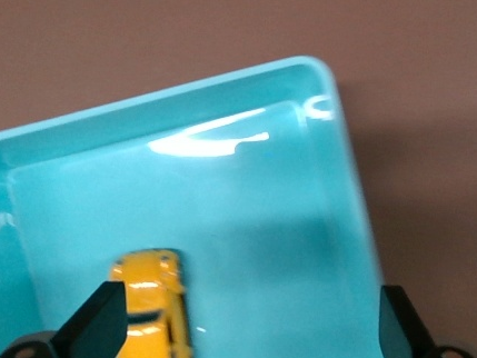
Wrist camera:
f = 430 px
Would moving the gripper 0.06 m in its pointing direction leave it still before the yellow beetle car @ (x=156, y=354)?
yes

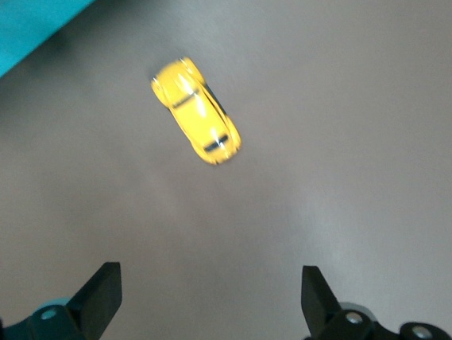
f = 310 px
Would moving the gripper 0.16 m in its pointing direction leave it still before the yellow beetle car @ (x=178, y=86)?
no

